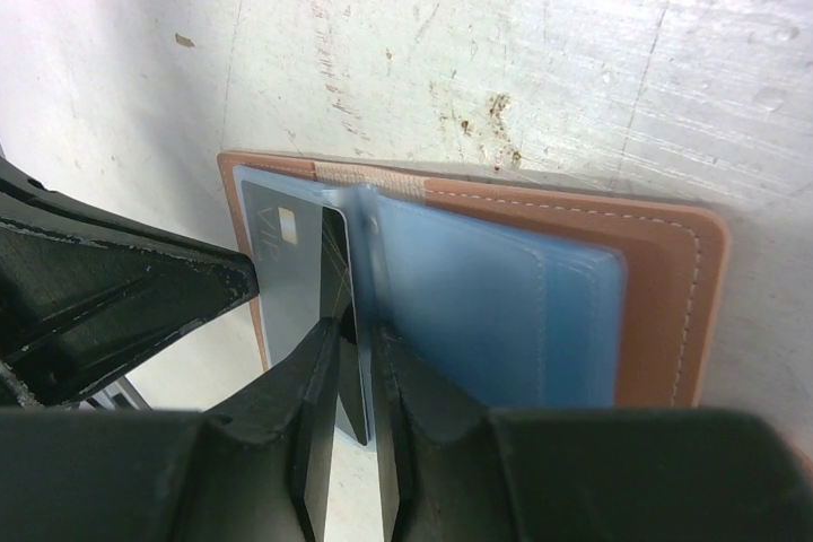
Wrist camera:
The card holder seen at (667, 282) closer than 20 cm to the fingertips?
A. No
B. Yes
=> B. Yes
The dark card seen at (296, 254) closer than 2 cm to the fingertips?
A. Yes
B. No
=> B. No
